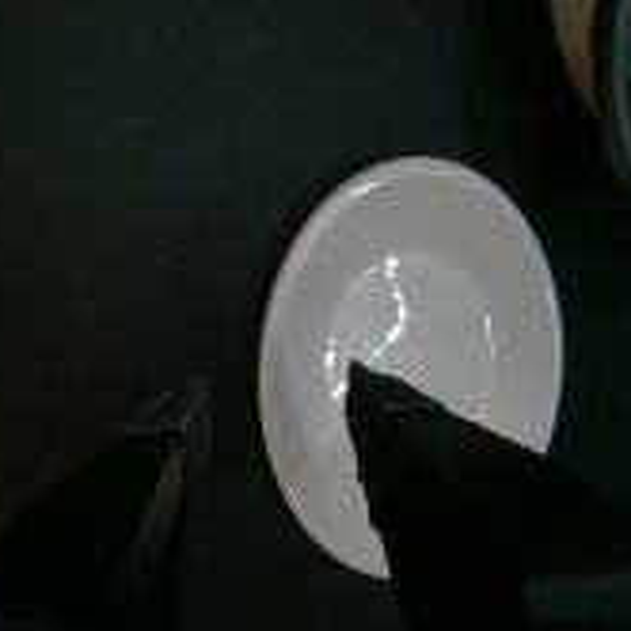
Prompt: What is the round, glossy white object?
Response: It is a shallow white dish, like a plate or saucer.

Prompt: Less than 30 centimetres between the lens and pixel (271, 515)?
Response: Yes

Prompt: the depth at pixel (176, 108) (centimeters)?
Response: 16.8

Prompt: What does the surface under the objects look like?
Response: Dark, nearly black, and plain

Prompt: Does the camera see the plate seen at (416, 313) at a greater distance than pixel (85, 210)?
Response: Yes

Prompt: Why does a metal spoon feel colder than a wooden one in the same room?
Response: Metal conducts heat away from your hand faster than wood does.

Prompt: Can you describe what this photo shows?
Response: A shiny white dish sits on a dark surface, with the two dark fingers of a gripper reaching in from the bottom. One finger overlaps part of the dish. Part of another object, pale on the outside with a dark bluish-grey rim, shows in the top right corner.

